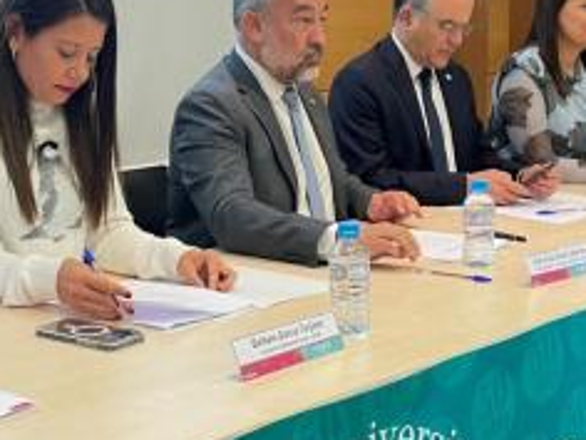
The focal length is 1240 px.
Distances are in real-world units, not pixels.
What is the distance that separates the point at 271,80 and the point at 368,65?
0.62 meters

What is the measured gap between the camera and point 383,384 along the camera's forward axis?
59.4 inches

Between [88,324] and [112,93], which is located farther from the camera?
[112,93]

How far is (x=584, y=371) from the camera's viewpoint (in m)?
1.89

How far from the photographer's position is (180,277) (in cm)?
211

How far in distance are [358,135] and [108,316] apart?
4.83 ft

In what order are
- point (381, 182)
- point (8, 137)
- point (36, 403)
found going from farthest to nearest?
1. point (381, 182)
2. point (8, 137)
3. point (36, 403)

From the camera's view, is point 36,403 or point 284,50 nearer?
point 36,403

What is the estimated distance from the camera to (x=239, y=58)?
8.59 ft

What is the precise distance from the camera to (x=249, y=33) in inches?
103

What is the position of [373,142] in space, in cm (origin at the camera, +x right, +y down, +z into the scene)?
(21, -20, 319)

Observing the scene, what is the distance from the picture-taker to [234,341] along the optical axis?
1.55 m

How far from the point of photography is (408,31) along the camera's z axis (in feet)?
10.6

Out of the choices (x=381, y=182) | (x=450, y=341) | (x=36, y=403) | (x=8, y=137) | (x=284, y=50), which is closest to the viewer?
(x=36, y=403)

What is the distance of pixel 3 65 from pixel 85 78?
0.14 m

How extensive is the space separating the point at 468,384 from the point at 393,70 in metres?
1.65

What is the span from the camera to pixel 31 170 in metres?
2.17

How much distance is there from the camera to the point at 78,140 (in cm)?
223

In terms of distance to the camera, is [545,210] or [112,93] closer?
[112,93]

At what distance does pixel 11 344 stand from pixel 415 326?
1.87 feet

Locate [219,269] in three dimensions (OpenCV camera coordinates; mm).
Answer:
(-121, 81, 2036)

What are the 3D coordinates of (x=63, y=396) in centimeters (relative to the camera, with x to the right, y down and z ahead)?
(-27, 21, 145)

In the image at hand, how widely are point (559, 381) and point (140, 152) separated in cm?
191
